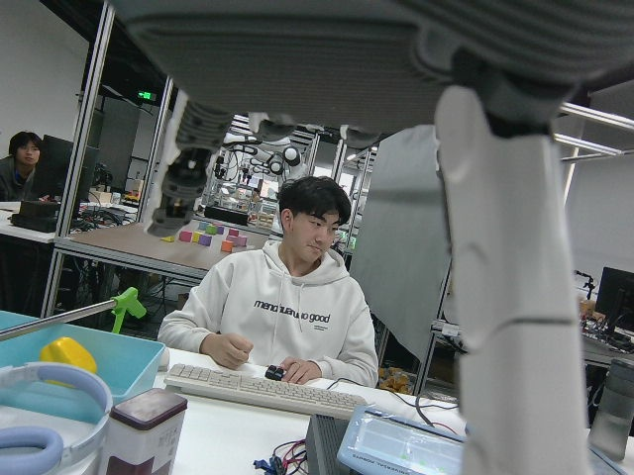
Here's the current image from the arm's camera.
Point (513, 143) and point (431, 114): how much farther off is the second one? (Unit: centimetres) 2.5 cm
